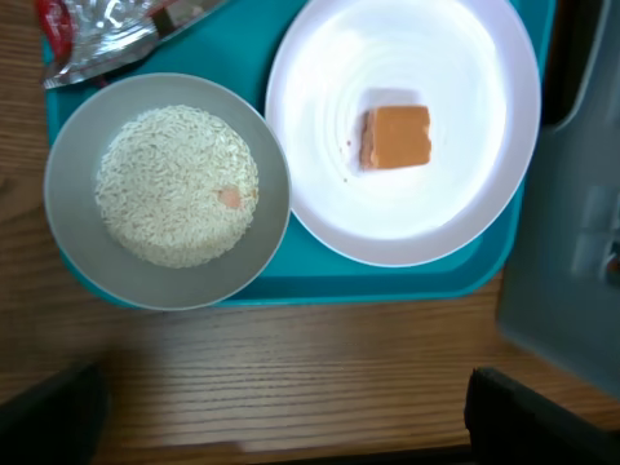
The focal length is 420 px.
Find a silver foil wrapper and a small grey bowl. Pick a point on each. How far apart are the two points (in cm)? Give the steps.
Silver foil wrapper: pixel (103, 32), depth ≈ 20.3 cm
Small grey bowl: pixel (147, 286), depth ≈ 23.3 cm
Difference in the image plane ≈ 12.7 cm
Depth difference = 23.3 − 20.3 = 3.0 cm
Straight-line distance = √(difference in the image plane² + depth difference²) = √(12.7² + 3.0²) = 13.0 cm
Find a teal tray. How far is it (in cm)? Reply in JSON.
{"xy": [222, 51], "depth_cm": 24.4}
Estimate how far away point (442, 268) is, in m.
0.309
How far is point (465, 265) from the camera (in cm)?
31.0
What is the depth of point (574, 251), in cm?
27.5
